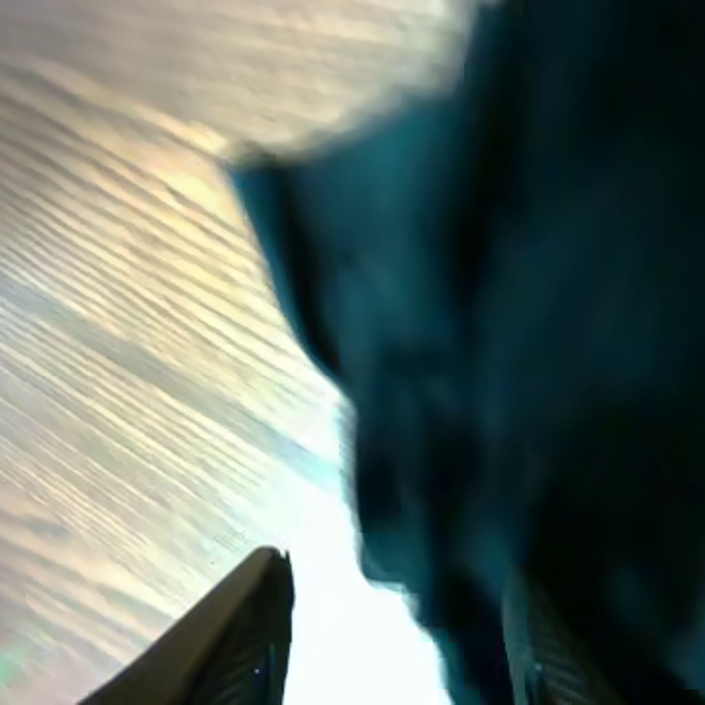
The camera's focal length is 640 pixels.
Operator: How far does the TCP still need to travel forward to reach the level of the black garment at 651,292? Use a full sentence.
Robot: In the gripper's forward direction, the gap from the tips to the black garment at 651,292 measures 5.7 cm.
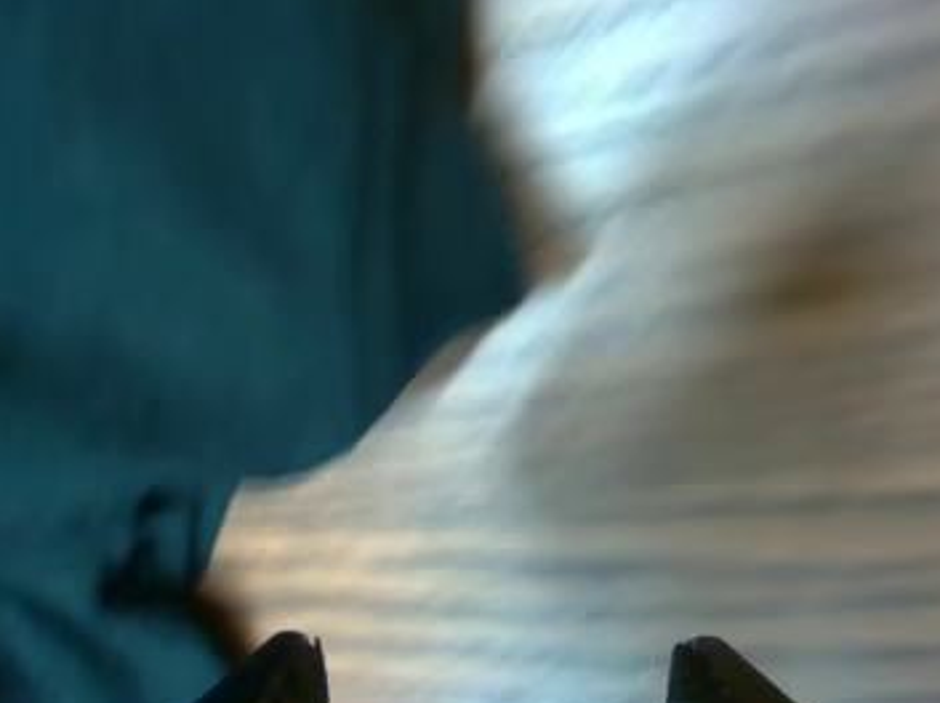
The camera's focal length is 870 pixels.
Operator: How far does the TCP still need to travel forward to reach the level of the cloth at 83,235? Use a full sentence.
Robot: In the gripper's forward direction, the gap from the tips to the cloth at 83,235 measures 8.6 cm.
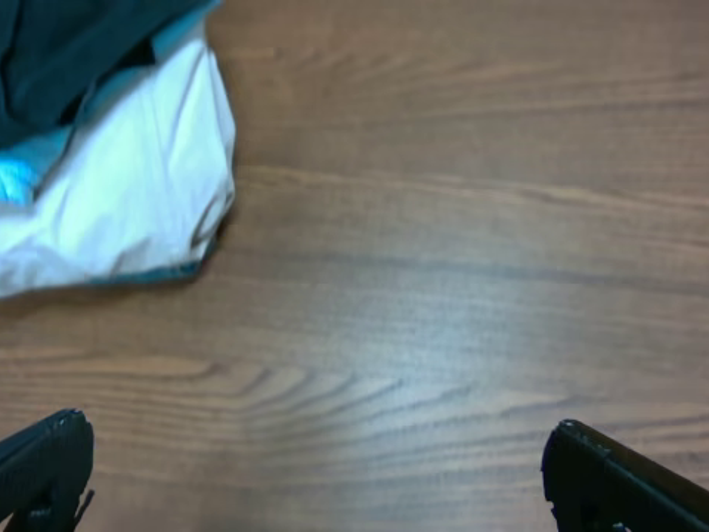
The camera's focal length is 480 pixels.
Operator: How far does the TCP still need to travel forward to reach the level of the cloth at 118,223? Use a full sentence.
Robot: In the gripper's forward direction, the gap from the tips to the cloth at 118,223 measures 20.3 cm.
